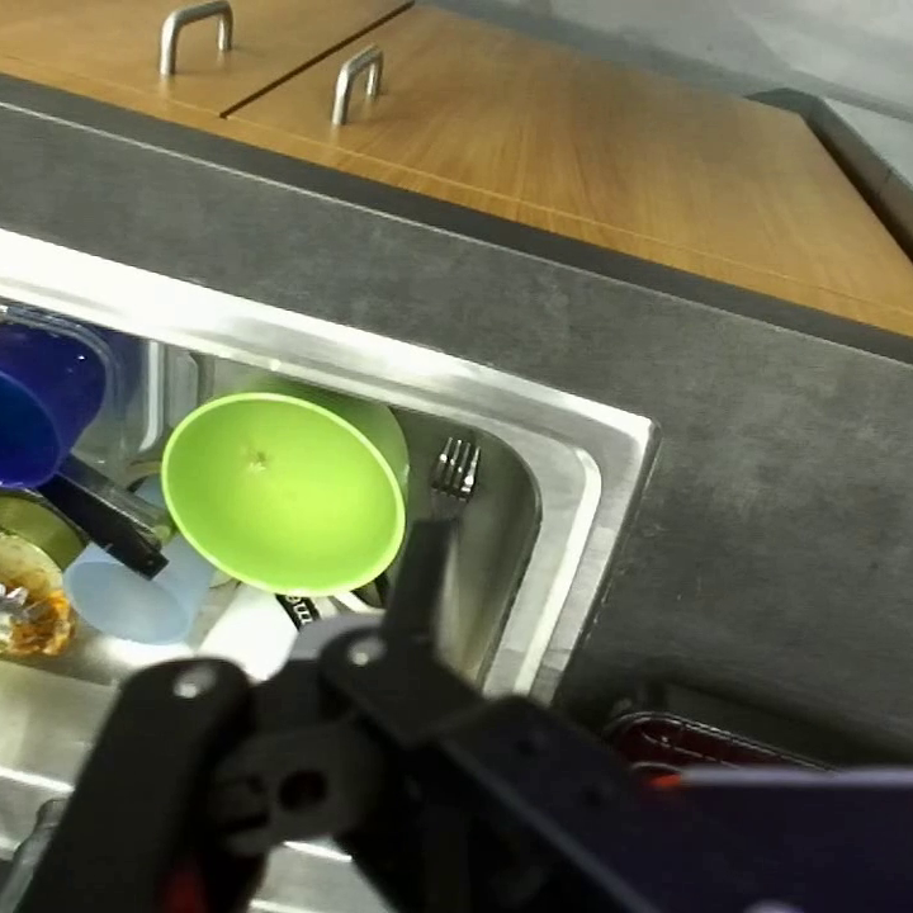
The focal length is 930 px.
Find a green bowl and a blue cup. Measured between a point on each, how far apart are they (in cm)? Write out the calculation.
Green bowl: at (283, 458), depth: about 58.5 cm
Blue cup: at (8, 401), depth: about 54.5 cm
Offset across the image: about 15.4 cm
Depth offset = 58.5 - 54.5 = 4.0 cm
Distance = sqrt(offset across the image^2 + depth offset^2) = sqrt(15.4^2 + 4.0^2) = 15.9 cm
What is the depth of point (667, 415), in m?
0.441
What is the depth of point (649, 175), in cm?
69.7
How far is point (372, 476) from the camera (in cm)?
55.4
